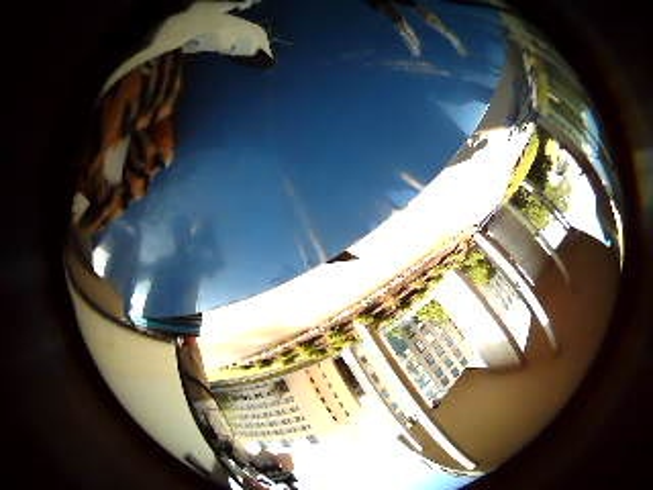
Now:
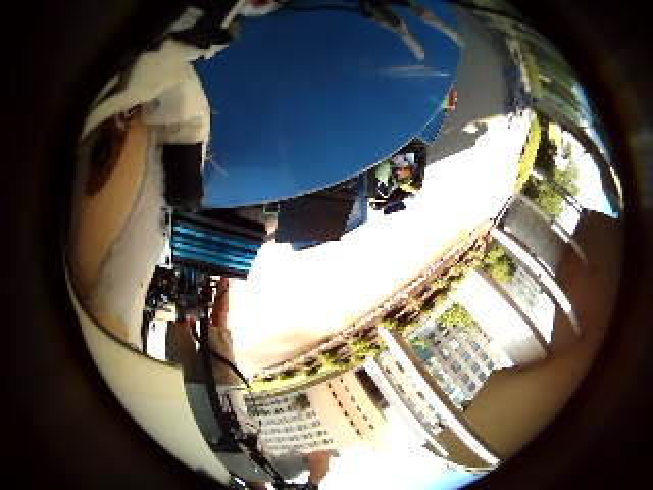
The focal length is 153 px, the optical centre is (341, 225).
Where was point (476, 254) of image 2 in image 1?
[457, 257]
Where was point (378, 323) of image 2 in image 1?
[354, 318]
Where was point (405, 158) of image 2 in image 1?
hidden
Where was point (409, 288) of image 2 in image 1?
[387, 288]
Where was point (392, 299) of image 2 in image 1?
[370, 296]
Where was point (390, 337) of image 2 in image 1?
[365, 333]
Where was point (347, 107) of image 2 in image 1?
[240, 213]
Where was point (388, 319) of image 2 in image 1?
[364, 315]
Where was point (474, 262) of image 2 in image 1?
[454, 264]
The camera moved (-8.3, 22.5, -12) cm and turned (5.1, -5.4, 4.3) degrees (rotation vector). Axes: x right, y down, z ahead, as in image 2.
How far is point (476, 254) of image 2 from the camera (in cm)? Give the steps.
In image 1: (457, 257)
Lens distortion: too large to triangulate
Depth: about 509.3 cm
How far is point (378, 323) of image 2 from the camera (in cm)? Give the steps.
In image 1: (354, 318)
Lens distortion: too large to triangulate
Depth: about 425.9 cm
